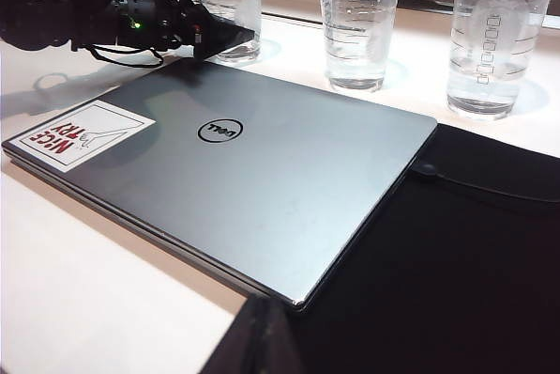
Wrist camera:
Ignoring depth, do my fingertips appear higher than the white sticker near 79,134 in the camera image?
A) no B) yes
A)
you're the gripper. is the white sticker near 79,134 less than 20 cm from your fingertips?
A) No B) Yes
A)
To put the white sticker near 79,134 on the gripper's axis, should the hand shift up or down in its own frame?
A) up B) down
B)
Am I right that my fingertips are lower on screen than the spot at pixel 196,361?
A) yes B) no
B)
